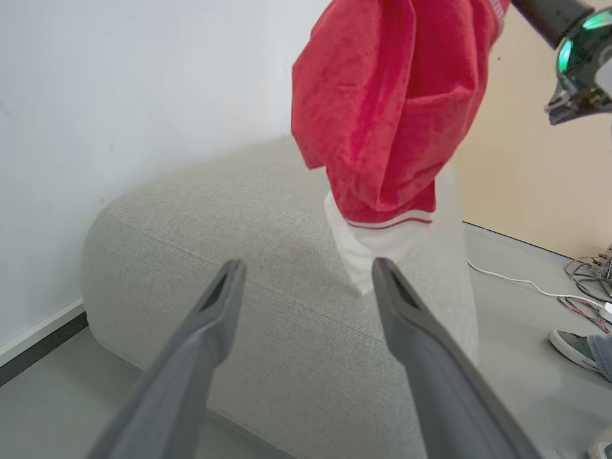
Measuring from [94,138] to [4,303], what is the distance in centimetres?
29.3

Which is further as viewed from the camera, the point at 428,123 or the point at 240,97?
the point at 240,97

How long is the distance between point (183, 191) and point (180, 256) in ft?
0.40

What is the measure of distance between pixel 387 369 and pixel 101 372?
51.9 cm

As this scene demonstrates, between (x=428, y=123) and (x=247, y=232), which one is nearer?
(x=428, y=123)

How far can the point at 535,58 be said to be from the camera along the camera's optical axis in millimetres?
1223

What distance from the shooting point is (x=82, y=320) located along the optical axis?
0.59 m

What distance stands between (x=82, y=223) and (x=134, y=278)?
0.788ft

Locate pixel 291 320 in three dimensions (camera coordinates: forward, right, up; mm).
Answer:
(344, -16, -103)

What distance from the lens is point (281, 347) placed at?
0.34m

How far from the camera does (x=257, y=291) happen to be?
357mm

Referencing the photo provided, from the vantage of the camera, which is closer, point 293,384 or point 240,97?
point 293,384

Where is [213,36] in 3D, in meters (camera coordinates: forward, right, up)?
(0.675, -0.199, 0.417)

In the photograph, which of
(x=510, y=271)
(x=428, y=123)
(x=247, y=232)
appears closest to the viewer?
(x=428, y=123)

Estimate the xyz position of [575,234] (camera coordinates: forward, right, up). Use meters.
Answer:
(1.399, 1.235, -0.024)

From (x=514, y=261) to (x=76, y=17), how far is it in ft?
5.19

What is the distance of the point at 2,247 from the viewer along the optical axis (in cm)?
42.2

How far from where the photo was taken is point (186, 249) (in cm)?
38.2

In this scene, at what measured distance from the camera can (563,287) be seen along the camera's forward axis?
3.985 feet

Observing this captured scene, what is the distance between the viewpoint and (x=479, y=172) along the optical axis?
147.0cm

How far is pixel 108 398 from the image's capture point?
0.50 m

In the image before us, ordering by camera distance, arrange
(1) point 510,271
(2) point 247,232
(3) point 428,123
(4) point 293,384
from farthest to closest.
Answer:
1. (1) point 510,271
2. (2) point 247,232
3. (4) point 293,384
4. (3) point 428,123

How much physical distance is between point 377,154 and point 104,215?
414mm
